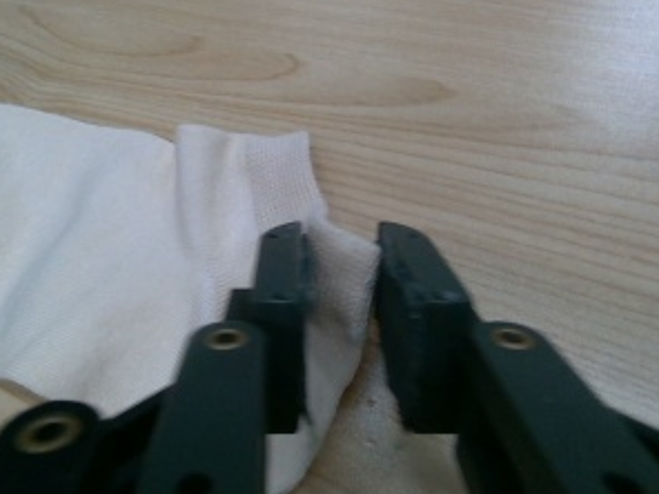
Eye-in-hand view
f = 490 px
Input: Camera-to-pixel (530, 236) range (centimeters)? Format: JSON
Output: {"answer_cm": 12.0}
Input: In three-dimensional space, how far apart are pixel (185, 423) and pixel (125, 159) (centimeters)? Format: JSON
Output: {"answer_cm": 10.9}
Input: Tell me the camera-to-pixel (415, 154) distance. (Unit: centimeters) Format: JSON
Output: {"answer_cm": 13.6}
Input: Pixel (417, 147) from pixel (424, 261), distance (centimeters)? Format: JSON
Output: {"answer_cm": 6.1}
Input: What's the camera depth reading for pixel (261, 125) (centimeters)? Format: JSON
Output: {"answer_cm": 14.9}
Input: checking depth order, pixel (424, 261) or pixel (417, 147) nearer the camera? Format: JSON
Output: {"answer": "pixel (424, 261)"}
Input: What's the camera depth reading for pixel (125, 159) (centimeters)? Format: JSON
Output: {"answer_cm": 14.2}
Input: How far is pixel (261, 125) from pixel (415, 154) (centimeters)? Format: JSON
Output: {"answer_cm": 4.8}
